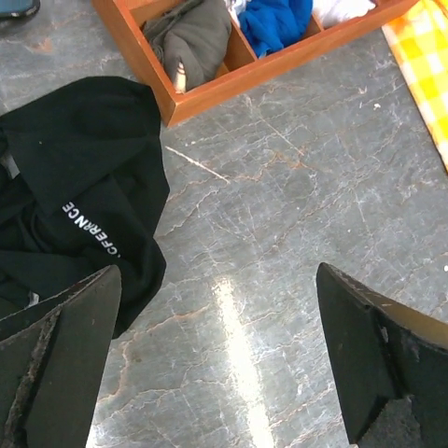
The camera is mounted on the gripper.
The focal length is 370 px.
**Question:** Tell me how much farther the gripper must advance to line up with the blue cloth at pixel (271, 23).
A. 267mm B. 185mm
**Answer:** A.

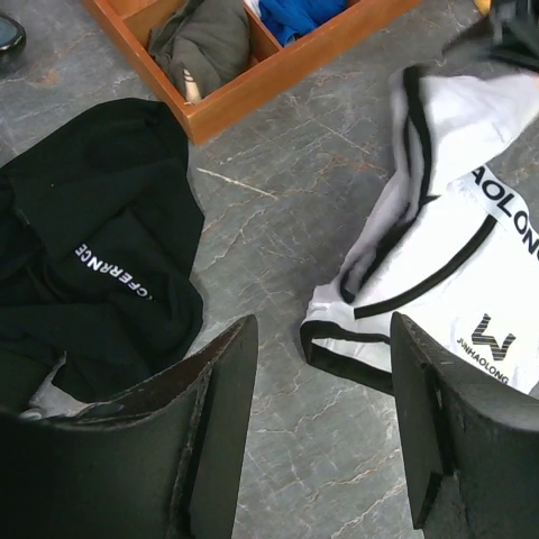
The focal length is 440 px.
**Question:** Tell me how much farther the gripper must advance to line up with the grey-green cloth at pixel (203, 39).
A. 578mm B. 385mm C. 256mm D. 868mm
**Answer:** C.

